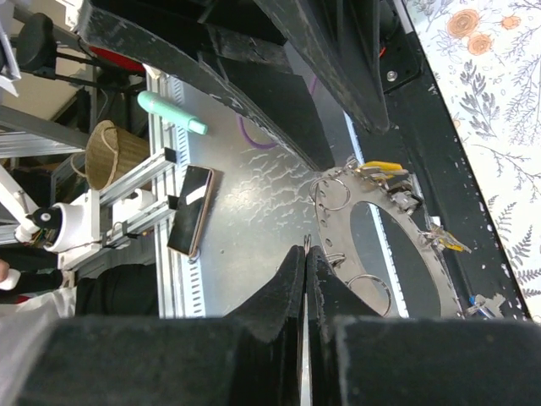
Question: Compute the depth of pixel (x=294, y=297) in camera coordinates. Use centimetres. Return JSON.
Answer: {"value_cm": 9}

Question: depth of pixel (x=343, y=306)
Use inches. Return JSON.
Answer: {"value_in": 3}

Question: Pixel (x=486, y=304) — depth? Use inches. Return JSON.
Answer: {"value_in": 14}

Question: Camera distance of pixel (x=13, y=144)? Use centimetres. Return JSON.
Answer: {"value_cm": 216}

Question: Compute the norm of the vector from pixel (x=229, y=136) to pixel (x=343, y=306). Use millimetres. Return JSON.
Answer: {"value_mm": 627}

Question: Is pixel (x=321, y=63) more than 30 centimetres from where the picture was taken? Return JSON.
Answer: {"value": false}

